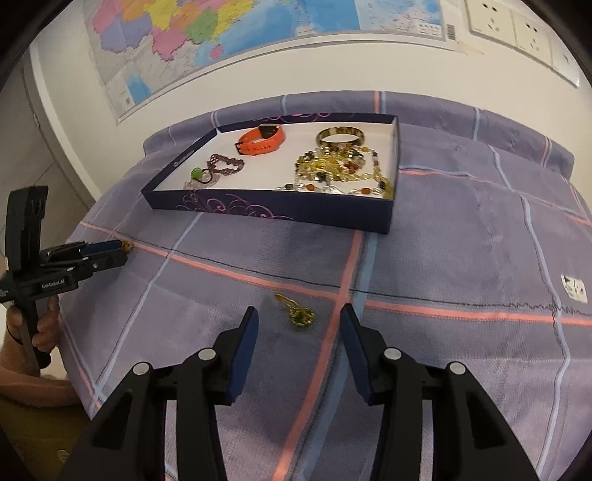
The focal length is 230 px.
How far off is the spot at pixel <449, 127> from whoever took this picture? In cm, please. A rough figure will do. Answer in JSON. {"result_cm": 26}
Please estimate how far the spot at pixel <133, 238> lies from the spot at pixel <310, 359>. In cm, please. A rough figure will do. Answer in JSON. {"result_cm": 25}
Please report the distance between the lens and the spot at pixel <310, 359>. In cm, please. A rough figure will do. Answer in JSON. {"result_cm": 11}
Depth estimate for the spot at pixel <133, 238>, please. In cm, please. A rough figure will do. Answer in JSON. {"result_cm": 23}
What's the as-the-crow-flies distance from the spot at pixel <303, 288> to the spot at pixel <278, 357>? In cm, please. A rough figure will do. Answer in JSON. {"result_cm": 5}
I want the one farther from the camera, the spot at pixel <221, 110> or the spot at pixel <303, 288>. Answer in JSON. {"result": "spot at pixel <221, 110>"}
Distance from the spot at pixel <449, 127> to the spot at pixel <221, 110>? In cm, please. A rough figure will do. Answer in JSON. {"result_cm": 44}
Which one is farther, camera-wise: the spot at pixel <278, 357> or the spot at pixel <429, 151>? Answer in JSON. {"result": "spot at pixel <429, 151>"}
